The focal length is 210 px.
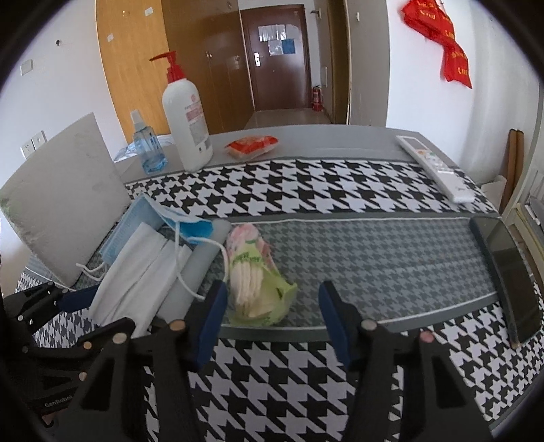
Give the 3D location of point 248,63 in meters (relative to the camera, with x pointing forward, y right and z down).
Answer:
(2.636, -0.403, -2.815)

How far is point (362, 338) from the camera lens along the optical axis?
0.064m

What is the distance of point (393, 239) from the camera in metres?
0.171

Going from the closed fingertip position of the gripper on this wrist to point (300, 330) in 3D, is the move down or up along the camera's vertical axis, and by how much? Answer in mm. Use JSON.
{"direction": "down", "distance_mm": 30}

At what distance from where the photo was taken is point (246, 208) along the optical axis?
22.4 centimetres

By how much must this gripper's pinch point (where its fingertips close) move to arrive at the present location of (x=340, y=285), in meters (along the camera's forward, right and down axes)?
(0.019, 0.051, 0.004)

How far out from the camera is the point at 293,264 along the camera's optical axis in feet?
0.548

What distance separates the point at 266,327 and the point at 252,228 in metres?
0.070

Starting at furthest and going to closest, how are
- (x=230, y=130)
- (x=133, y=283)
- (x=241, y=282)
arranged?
1. (x=230, y=130)
2. (x=133, y=283)
3. (x=241, y=282)

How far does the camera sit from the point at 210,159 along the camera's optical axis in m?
0.325

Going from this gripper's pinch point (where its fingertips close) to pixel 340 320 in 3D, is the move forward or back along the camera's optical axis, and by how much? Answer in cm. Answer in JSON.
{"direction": "back", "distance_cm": 5.3}

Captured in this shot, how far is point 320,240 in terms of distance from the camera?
18.1 cm

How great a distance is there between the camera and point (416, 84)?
748mm

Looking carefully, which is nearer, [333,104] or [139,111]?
[139,111]

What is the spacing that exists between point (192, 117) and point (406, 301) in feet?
1.090

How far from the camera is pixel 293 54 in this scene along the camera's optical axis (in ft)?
8.139

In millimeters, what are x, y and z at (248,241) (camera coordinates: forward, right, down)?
(136, -16, 6)

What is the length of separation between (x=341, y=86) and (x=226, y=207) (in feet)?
8.612

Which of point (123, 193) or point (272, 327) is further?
point (123, 193)

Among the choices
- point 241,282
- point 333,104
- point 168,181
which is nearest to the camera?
point 241,282

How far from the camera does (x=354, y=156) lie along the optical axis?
28.4cm

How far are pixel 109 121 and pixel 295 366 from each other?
175.3 centimetres

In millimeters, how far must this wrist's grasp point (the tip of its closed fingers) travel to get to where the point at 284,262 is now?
43

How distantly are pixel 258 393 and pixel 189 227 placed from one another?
13.6 cm

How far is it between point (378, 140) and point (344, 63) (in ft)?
7.830

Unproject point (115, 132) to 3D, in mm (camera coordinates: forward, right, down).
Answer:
(1102, -1182, -745)

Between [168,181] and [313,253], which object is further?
[168,181]
